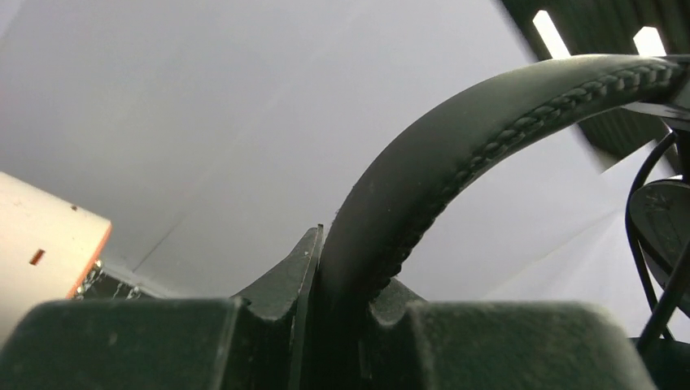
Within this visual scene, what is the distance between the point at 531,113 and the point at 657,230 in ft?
0.382

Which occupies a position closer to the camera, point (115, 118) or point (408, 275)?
point (115, 118)

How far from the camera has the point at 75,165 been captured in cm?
69.3

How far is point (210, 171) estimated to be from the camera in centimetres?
74.7

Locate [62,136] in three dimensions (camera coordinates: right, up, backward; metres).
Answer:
(-0.527, 0.119, -0.662)

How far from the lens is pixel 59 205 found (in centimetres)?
53.4

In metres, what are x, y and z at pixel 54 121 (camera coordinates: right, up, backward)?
(-0.530, 0.144, -0.646)

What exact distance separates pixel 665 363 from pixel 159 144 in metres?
0.764

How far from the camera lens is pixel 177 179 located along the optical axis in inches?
29.32

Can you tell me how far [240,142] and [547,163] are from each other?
701 millimetres

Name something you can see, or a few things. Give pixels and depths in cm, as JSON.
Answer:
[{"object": "black headphones", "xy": [455, 153], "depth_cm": 7.4}]

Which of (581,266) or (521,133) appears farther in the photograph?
(581,266)

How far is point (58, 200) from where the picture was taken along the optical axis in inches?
21.48

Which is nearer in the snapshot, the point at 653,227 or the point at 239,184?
the point at 653,227

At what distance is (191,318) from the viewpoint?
0.033 metres

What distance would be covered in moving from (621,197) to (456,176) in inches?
43.09

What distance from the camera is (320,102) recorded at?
27.89 inches

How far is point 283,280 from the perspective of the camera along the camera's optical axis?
0.311 feet
